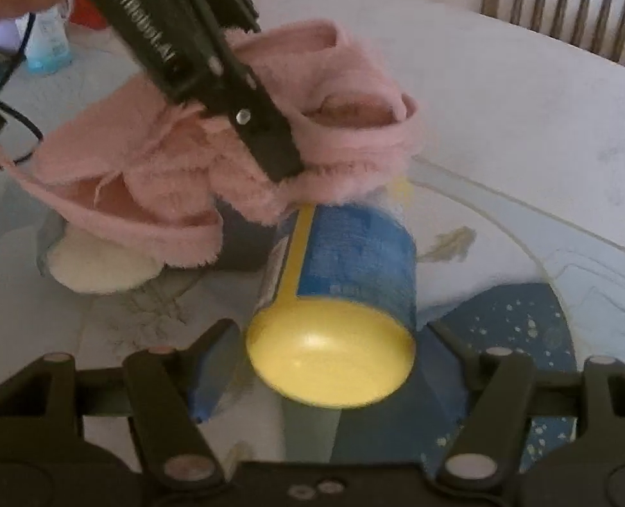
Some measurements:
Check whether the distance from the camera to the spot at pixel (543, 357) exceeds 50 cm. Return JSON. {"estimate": false}
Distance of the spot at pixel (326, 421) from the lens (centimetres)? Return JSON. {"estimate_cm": 19.4}
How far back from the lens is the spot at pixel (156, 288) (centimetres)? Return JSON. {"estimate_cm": 24.3}
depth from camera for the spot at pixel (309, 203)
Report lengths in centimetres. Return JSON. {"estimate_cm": 18.5}
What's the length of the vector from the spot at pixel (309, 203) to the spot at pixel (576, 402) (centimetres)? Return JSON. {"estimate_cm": 12.6}
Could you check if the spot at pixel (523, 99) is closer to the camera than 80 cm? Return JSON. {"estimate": true}
